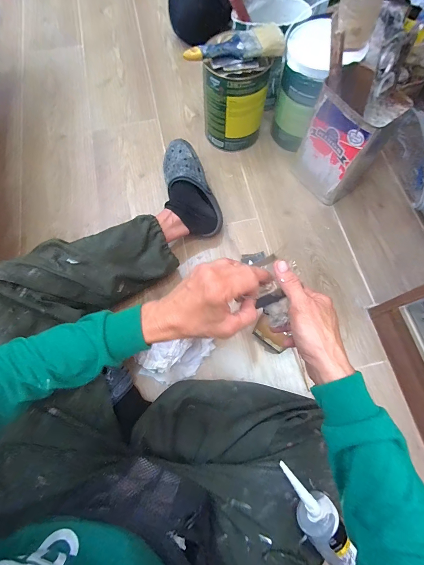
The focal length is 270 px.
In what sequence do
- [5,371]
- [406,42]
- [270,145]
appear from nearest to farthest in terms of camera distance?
[5,371] → [406,42] → [270,145]

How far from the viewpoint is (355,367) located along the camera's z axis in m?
0.573

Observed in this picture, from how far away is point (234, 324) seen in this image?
298 millimetres

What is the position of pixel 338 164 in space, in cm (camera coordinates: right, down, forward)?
(28.0, -26.1, 59.9)

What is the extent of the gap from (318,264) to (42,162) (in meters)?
0.795

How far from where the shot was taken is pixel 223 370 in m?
0.591

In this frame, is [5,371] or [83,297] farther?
[83,297]

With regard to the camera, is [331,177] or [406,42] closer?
[406,42]

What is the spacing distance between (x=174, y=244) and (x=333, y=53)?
0.488 metres

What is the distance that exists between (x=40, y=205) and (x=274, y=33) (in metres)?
0.695

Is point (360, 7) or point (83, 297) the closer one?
point (83, 297)

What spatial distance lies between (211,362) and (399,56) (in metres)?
0.660

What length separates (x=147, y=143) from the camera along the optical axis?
780 mm

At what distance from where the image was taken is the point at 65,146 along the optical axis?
0.779 m

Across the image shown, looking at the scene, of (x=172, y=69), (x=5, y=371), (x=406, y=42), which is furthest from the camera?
(x=172, y=69)

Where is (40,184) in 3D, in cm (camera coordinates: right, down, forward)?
(-46.4, -26.6, 73.5)

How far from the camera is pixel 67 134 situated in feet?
2.598

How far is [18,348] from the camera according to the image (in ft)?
0.955

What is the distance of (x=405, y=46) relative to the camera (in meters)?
0.454

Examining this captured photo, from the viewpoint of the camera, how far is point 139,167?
0.753 m

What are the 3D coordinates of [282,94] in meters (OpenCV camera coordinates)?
(0.173, -0.461, 0.664)

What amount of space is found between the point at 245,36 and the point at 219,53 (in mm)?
73

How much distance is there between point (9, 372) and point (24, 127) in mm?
832
